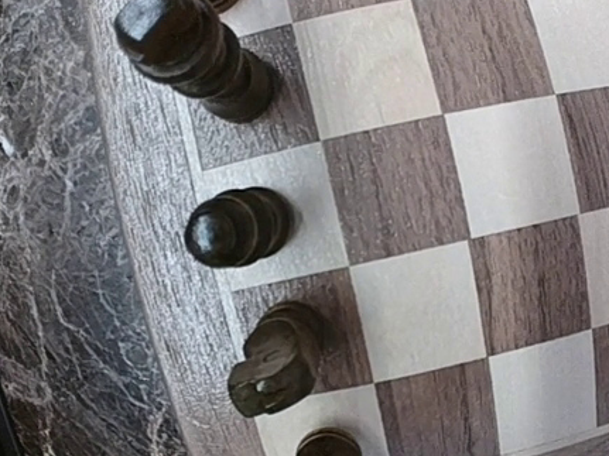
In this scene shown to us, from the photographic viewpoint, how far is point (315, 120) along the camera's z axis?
0.113 metres

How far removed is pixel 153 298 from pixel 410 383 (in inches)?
2.73

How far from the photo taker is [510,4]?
106 mm

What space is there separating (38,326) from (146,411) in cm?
4.9

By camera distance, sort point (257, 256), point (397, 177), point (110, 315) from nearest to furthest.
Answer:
1. point (257, 256)
2. point (397, 177)
3. point (110, 315)

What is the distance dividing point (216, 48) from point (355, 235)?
58 millimetres

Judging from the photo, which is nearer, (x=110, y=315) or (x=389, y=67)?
(x=389, y=67)

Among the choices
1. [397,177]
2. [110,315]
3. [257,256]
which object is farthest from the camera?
[110,315]

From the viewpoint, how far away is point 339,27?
0.111m

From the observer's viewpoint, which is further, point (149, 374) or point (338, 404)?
point (149, 374)

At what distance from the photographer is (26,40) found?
144mm

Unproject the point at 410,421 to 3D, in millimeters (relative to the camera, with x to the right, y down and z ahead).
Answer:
(27, 50, 116)

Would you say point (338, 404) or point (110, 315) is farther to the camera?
point (110, 315)

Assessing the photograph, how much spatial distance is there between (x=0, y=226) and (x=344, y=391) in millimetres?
130

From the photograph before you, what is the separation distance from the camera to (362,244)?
114 millimetres

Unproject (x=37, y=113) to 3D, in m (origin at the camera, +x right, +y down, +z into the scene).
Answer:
(-0.091, -0.040, 0.146)

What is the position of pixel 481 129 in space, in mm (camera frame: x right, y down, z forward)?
(42, -24, 109)

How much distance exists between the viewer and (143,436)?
151 millimetres

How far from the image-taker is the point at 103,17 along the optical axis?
0.117 m

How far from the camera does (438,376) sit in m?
0.115

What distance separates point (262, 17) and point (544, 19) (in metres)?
0.071

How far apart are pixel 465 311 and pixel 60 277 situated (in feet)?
0.417

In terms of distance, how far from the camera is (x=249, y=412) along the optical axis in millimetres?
83
